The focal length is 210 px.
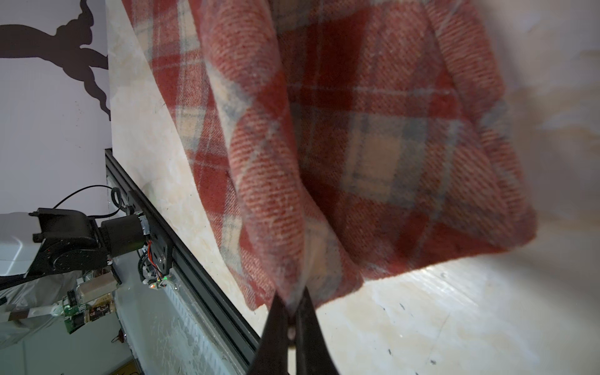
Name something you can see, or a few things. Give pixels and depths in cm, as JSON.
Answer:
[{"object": "plaid skirt", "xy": [357, 130], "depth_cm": 12.0}]

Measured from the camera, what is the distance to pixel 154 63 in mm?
242

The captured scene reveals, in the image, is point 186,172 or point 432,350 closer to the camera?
point 432,350

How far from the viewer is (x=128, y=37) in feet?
1.27

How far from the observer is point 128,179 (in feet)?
1.60

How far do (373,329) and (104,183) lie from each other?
79.8 centimetres

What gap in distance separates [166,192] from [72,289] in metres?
0.56

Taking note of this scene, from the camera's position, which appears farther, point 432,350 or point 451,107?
point 432,350

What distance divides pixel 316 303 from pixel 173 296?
0.40 m

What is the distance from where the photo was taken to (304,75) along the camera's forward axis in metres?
0.14

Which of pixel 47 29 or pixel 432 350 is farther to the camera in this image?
pixel 47 29

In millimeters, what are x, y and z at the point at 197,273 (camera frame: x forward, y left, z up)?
(323, 148, -131)

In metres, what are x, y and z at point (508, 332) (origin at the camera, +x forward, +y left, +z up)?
(0.106, -0.109, -0.071)

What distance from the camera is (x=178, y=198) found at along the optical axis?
0.33m

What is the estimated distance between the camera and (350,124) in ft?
0.40

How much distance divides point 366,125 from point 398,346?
0.14 metres

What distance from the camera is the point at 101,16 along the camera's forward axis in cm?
48.9

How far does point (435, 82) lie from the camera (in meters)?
0.10
